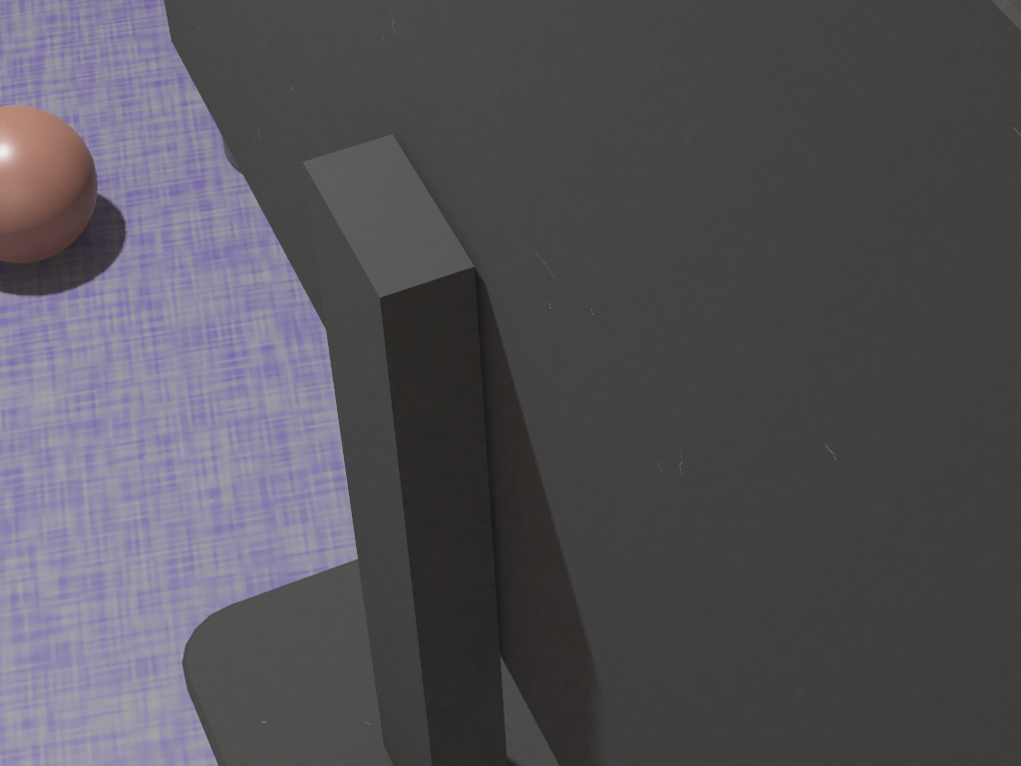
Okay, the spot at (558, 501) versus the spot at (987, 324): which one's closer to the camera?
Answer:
the spot at (987, 324)
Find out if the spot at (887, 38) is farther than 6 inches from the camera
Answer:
yes
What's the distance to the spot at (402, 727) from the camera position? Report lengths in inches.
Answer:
28.3 inches
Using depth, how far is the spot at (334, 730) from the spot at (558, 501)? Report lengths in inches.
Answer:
10.1 inches
